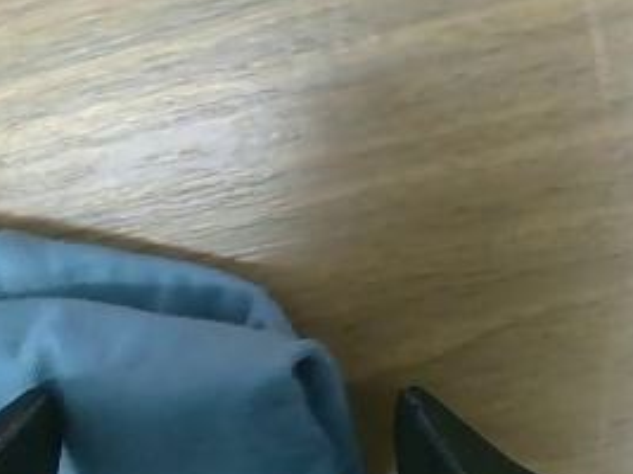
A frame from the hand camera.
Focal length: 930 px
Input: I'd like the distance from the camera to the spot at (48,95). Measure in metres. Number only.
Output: 0.153
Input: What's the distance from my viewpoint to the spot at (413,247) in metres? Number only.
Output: 0.146
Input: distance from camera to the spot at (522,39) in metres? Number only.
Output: 0.136
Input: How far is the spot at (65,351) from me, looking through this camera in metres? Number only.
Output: 0.139
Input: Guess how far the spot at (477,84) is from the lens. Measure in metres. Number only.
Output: 0.139
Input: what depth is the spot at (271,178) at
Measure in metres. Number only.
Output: 0.148
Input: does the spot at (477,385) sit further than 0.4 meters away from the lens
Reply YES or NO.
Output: NO
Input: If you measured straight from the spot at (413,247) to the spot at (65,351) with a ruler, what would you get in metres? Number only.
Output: 0.056
